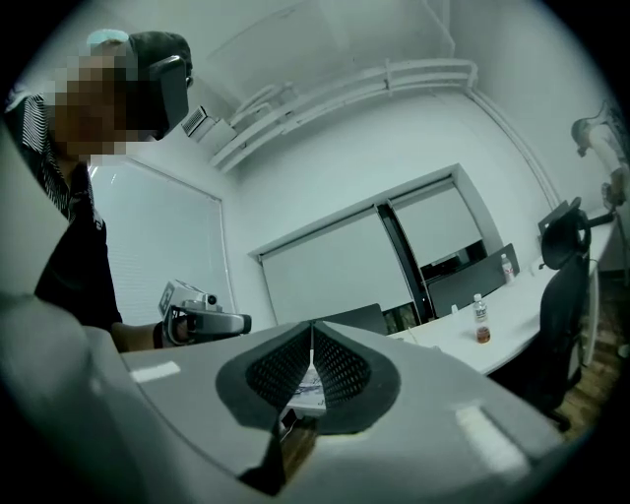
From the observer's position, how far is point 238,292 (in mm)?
1213

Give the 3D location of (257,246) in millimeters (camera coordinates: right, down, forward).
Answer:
(-545, -25, 1440)

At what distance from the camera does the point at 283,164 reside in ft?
4.954

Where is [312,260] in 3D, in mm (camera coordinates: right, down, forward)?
(6, 104, 1356)

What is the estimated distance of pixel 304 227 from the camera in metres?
1.304

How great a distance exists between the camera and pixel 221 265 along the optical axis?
3.905ft

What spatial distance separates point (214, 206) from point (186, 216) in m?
0.339

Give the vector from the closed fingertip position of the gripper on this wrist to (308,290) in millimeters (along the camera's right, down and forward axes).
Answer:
(-22, 329, 1220)

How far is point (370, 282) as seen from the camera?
1139 millimetres

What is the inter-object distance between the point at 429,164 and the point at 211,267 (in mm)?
1988

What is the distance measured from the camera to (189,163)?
113.9cm

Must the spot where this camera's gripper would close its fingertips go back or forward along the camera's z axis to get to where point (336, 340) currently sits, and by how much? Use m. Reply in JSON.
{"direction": "back", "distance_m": 0.027}

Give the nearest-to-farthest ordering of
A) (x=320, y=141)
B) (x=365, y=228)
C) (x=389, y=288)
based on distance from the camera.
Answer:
(x=389, y=288) → (x=365, y=228) → (x=320, y=141)

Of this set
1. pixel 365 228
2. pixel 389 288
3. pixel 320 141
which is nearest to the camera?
pixel 389 288

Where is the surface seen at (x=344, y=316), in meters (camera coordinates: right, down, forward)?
(0.231, 0.485, 1.001)

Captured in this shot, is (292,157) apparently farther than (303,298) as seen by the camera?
Yes

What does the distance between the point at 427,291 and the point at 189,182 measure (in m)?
2.278

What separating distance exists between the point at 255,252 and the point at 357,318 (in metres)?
1.154

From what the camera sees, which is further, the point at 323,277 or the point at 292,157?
the point at 292,157

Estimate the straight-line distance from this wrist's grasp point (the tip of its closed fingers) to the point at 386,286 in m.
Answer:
1.175

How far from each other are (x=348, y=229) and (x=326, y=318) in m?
0.755

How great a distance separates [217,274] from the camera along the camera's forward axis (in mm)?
1113

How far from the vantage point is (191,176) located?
3.730 ft

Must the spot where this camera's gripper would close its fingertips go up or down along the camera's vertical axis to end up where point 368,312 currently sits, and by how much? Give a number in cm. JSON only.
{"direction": "down", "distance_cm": 38.5}

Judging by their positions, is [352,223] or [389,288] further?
[352,223]

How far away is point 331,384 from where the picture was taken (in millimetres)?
77

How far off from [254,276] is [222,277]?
1.144 ft
